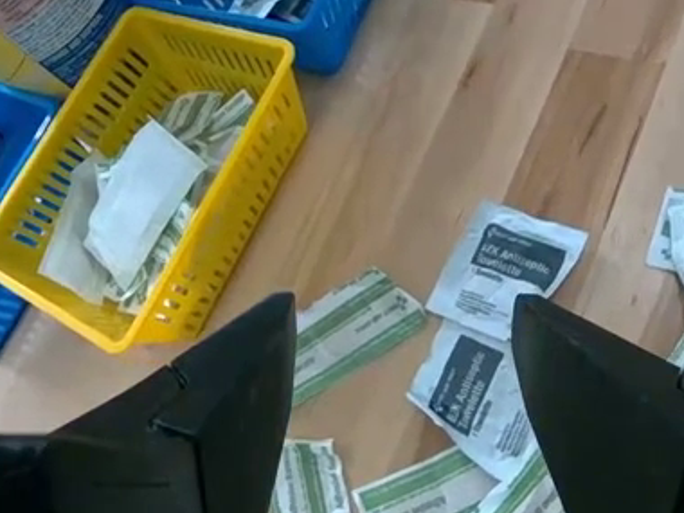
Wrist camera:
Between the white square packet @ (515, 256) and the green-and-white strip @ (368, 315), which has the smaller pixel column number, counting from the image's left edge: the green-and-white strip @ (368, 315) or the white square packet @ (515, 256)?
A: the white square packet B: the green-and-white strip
B
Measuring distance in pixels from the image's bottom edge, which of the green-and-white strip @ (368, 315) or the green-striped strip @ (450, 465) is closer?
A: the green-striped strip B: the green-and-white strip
A
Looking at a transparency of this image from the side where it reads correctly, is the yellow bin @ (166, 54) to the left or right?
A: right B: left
B
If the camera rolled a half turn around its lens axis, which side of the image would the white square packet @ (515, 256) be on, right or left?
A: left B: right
A
